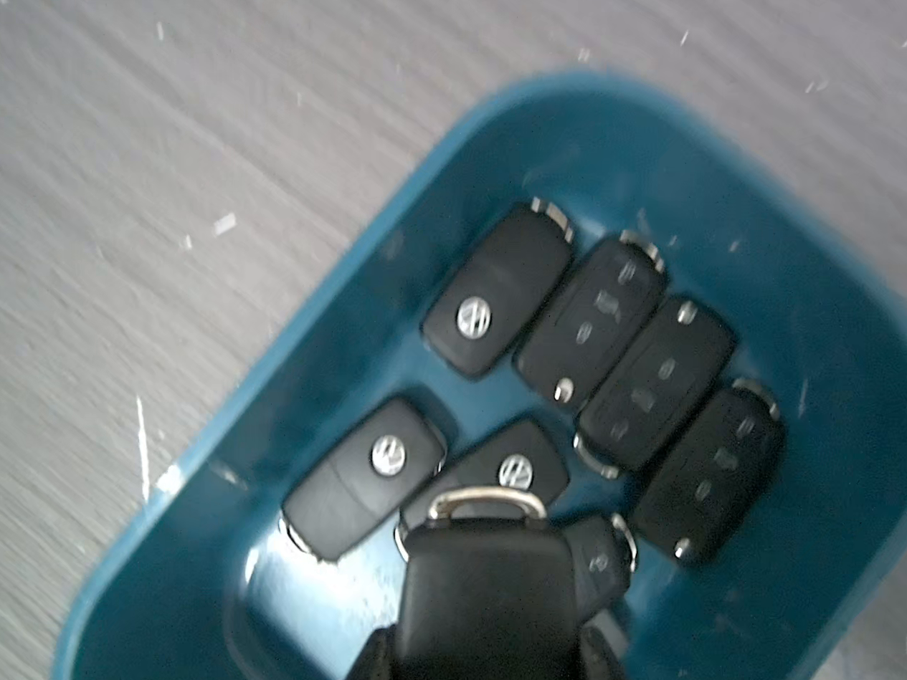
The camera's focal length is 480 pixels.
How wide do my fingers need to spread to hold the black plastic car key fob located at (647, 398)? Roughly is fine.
3 cm
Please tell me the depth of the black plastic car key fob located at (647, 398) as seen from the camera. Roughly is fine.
17 cm
